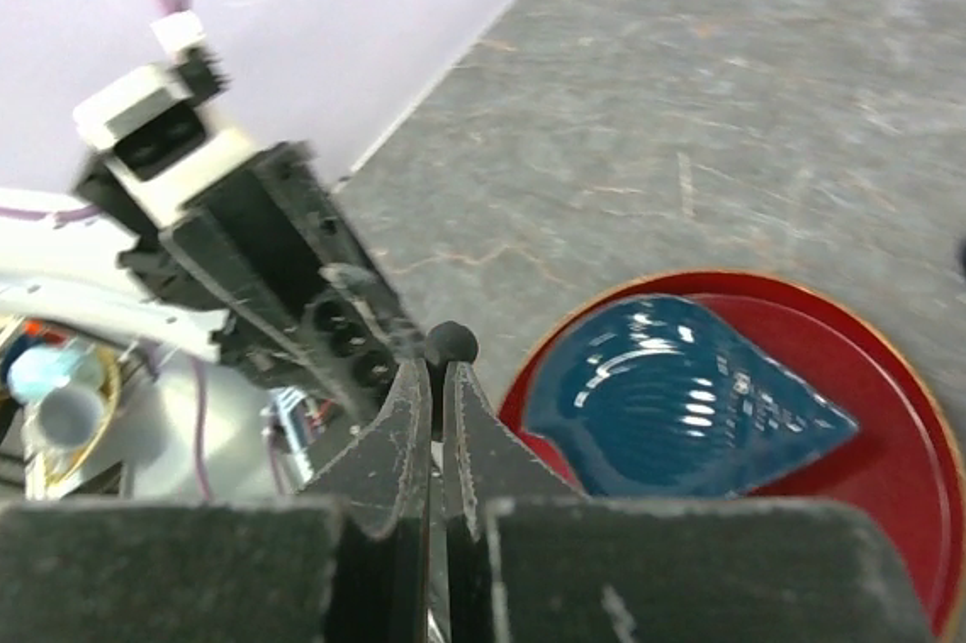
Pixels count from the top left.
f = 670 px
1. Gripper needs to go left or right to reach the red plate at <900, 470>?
right
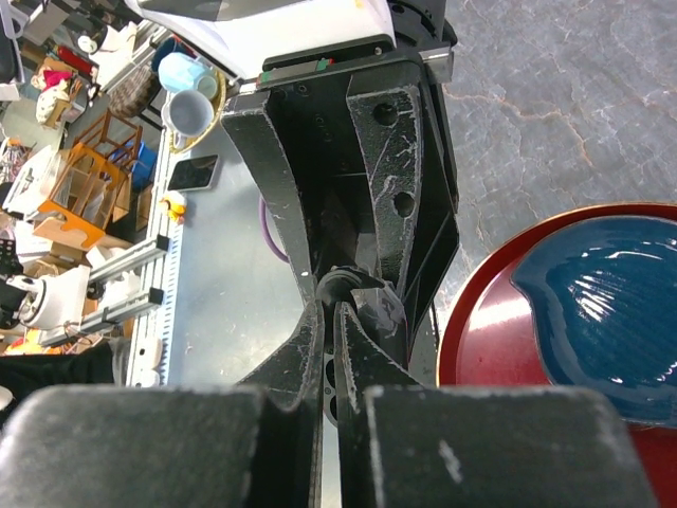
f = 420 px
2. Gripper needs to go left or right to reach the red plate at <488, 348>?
right
